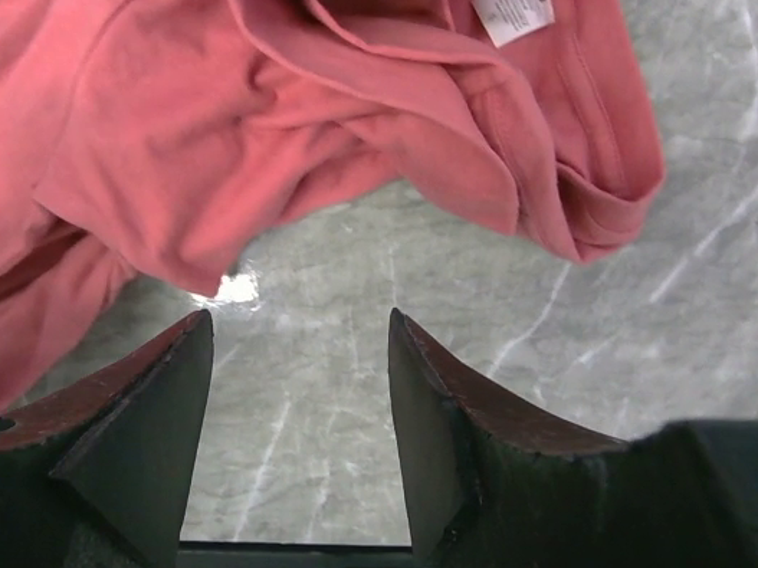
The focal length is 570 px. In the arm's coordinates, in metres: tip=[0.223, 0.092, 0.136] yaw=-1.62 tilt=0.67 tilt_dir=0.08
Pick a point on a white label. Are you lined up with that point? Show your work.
White label: pixel (512, 7)
Spot straight below the gripper: (336, 239)
Offset right in the image ≈ 0.075 m
Offset up in the image ≈ 0.104 m
Image right, in the arm's axes = (cos(yaw), sin(yaw)) = (cos(-1.62), sin(-1.62)) = (-0.049, -0.999)
Image up, in the arm's axes = (-sin(yaw), cos(yaw)) = (0.999, -0.049)
Move = offset right × image right + offset up × image up = 0.075 × (-0.049, -0.999) + 0.104 × (0.999, -0.049) = (0.100, -0.080) m
New position = tip + move = (0.223, 0.092) + (0.100, -0.080) = (0.323, 0.012) m
Length of the move = √(0.100² + (-0.080)²) = 0.128 m
Lined up (within 0.02 m)? 0.128 ≥ 0.02, so no
